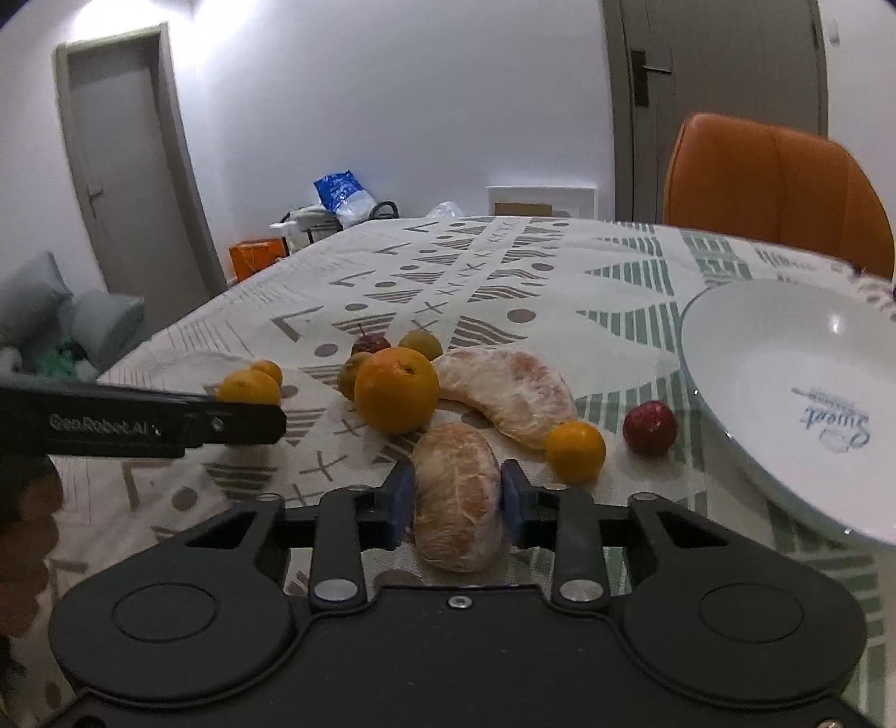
A person facing the same way as the camera: which side of the small orange fruit at x=396, y=385 is the red fruit at x=651, y=425 on for them, right or left? Answer in JSON.
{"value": "right"}
Would a robot be mistaken if it reported that the red fruit at x=651, y=425 appears left of the small orange fruit at x=396, y=385 in the camera image? Answer in JSON.
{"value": "yes"}
